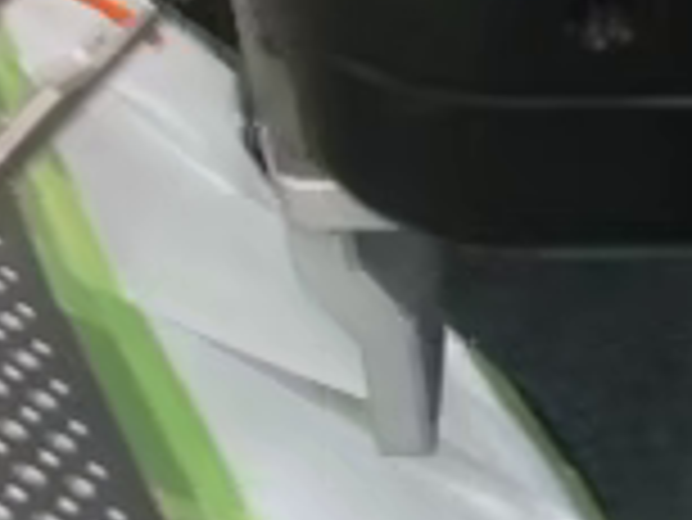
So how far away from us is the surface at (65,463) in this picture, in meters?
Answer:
0.467 m
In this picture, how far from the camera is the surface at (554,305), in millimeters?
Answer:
963 mm
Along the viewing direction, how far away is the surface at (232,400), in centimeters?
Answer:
59.7 cm
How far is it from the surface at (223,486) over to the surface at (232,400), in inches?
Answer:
2.8 in
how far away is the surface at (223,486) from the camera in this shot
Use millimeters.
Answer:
530 mm
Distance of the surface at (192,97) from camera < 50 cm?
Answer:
No
